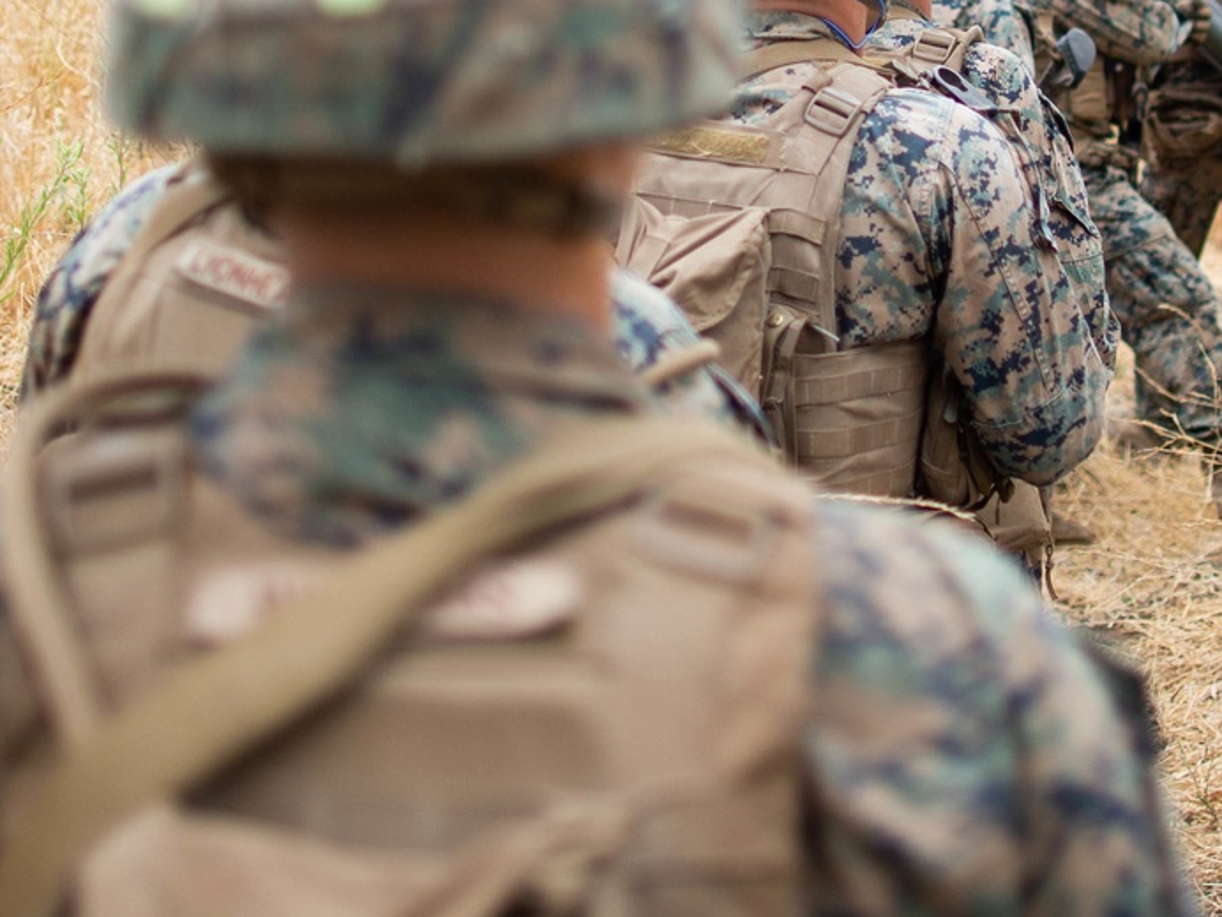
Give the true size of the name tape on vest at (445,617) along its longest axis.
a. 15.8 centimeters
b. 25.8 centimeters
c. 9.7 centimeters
a
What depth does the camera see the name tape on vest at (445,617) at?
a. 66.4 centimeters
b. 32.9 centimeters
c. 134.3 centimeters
c
